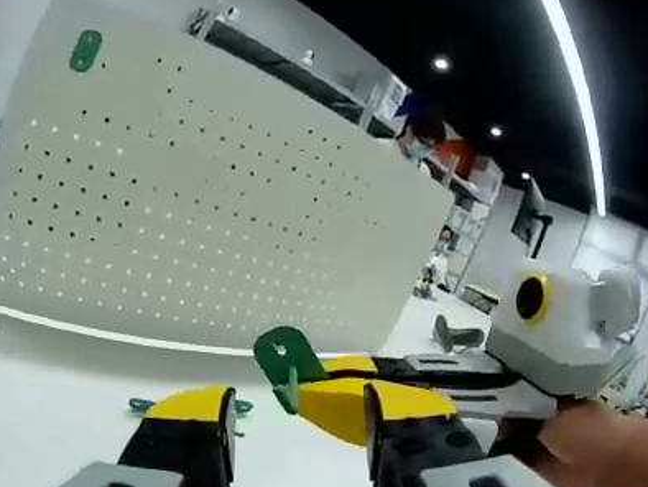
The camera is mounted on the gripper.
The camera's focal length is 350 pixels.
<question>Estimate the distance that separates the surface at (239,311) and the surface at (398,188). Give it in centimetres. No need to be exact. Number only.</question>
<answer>32</answer>
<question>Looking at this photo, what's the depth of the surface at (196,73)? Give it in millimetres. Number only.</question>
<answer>319</answer>
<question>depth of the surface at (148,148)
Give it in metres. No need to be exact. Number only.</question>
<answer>0.32</answer>
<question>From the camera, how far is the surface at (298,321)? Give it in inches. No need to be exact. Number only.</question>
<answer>21</answer>
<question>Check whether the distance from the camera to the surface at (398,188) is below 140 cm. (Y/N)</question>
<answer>Y</answer>
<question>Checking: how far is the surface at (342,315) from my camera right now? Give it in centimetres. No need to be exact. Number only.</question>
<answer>60</answer>
